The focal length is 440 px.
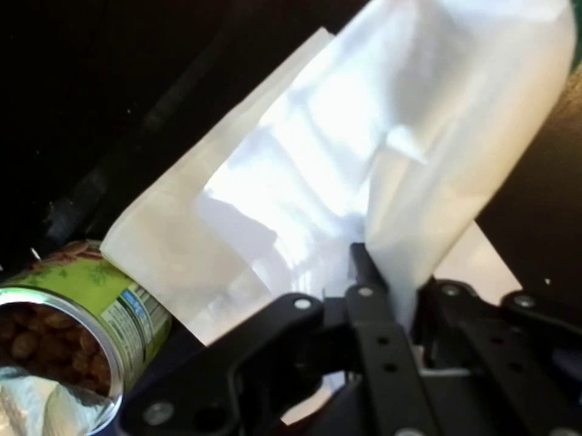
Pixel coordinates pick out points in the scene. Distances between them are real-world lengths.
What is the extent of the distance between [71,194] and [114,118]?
0.054m

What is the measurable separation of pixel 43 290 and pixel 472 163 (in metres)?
0.191

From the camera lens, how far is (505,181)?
0.728ft

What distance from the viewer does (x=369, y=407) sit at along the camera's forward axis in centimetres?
7.7

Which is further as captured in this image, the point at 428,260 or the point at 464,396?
the point at 428,260

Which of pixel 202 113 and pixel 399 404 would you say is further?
pixel 202 113

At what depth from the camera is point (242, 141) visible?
21.7cm

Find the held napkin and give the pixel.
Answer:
[447, 132]

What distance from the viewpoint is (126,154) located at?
9.77 inches

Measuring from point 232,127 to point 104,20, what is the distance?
8.3cm

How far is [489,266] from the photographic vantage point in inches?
9.19

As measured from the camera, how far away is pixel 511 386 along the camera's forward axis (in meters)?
0.081

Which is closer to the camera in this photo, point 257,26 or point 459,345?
point 459,345

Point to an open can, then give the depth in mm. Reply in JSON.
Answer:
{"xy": [64, 327], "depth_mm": 245}

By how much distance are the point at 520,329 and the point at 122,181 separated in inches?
8.43

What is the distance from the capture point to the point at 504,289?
0.236 meters

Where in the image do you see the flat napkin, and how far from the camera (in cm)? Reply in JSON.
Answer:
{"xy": [179, 247], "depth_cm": 25.3}

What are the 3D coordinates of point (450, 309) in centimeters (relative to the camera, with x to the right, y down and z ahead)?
(4.2, 2.4, 11.7)

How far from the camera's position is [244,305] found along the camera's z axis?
0.257 metres

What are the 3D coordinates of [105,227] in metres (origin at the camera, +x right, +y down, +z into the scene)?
(-0.109, 0.006, 0.265)
